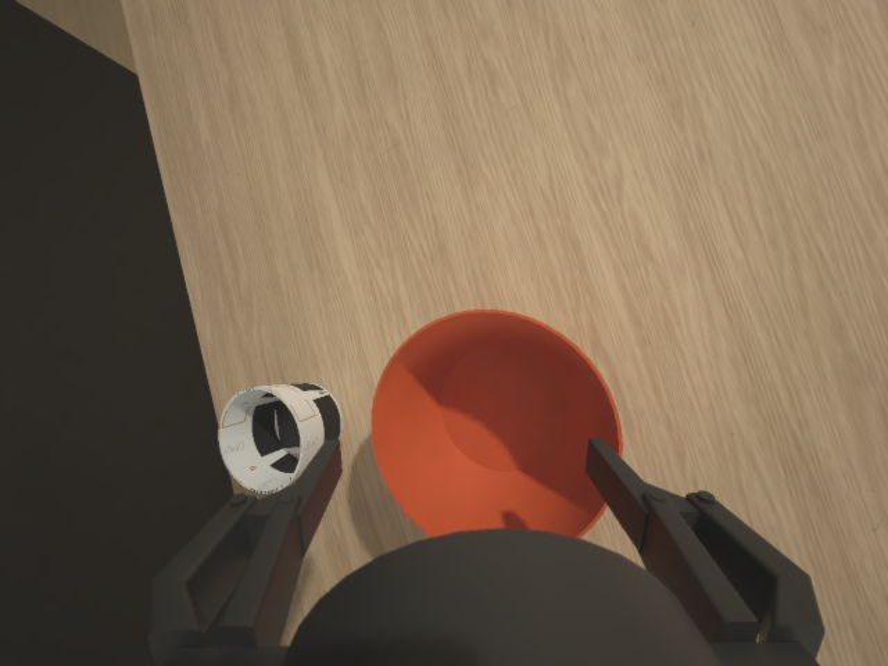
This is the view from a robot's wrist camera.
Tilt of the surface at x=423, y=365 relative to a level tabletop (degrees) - 69 deg
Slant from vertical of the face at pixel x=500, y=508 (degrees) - 22 deg
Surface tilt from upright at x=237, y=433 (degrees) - 5 deg
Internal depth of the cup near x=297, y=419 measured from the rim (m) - 0.048 m
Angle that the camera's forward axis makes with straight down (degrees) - 18 deg
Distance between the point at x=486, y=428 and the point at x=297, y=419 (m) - 0.132 m
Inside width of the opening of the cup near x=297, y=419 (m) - 0.073 m
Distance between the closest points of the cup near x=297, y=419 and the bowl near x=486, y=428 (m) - 0.065 m
